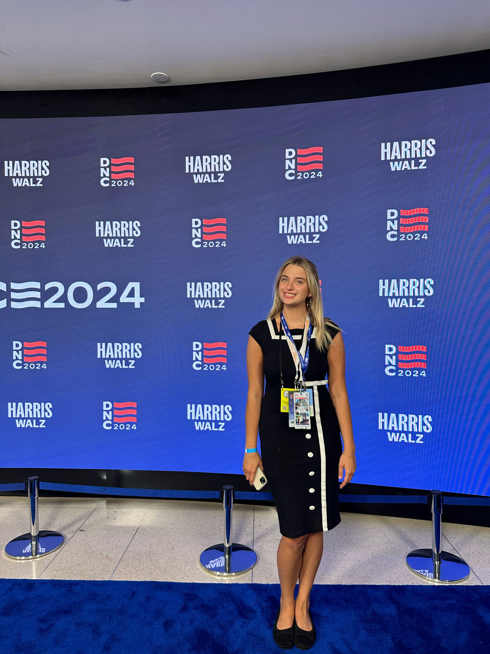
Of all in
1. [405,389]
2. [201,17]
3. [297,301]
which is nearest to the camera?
[297,301]

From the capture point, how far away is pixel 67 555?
2.52 metres

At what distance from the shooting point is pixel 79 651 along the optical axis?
1771 mm

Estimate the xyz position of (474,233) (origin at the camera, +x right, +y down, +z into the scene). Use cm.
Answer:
(144, -59, 268)

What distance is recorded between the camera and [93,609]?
6.63 feet

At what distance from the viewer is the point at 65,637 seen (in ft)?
6.07

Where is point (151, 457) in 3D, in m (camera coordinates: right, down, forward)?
(-0.67, 0.94, 3.07)

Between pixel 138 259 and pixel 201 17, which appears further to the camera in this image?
pixel 138 259

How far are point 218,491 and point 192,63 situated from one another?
2737 mm

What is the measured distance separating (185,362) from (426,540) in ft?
6.38

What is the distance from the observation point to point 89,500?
3293mm

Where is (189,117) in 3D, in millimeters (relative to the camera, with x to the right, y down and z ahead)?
(-380, -1449, 2945)

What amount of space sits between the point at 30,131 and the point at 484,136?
3.03 m

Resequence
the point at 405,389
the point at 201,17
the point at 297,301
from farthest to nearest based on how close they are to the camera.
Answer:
the point at 405,389 > the point at 201,17 > the point at 297,301

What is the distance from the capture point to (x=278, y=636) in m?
1.80

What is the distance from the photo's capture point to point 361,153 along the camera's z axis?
281cm

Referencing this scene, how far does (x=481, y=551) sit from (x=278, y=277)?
215 centimetres

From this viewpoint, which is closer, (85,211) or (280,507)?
(280,507)

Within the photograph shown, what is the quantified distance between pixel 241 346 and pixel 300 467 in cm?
133

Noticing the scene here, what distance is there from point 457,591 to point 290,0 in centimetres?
317

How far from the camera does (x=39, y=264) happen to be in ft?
10.0

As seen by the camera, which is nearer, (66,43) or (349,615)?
(349,615)

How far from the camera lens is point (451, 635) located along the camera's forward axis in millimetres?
1854
